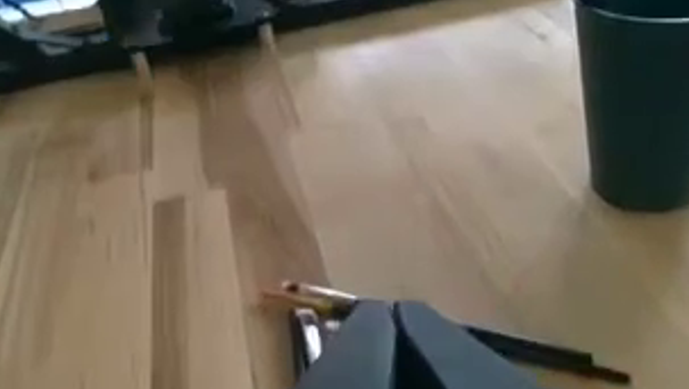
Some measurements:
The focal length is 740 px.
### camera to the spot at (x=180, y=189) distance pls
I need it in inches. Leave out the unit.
17.6

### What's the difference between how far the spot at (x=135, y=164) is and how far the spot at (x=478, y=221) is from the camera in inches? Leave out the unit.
3.9

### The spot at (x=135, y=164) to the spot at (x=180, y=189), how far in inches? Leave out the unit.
2.1

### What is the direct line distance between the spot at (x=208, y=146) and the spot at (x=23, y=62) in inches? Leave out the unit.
8.8

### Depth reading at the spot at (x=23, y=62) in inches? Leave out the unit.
23.7

